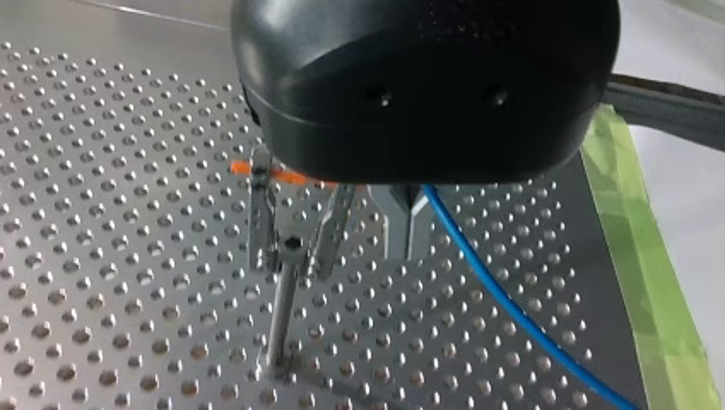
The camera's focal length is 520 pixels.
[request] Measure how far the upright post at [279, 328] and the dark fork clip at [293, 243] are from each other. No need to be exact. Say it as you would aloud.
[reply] Sixty-nine millimetres.
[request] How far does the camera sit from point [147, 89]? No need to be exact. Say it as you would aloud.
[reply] Three hundred eighty-one millimetres.
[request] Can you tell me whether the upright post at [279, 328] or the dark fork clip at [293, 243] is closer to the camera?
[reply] The dark fork clip.
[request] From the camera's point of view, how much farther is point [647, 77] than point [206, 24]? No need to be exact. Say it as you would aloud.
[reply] Eighty-nine millimetres.
